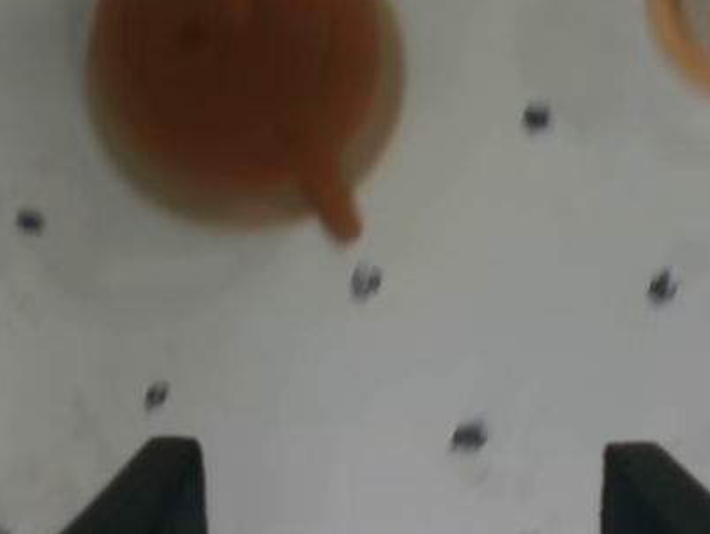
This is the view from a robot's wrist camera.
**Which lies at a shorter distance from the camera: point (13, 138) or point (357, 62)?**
point (357, 62)

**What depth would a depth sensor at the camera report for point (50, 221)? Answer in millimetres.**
360 millimeters

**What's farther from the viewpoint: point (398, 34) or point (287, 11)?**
point (398, 34)

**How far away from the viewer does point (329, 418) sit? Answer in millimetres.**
358 millimeters

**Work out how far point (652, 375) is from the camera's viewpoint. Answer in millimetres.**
360 millimeters

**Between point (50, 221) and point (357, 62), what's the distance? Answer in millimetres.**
121 millimeters

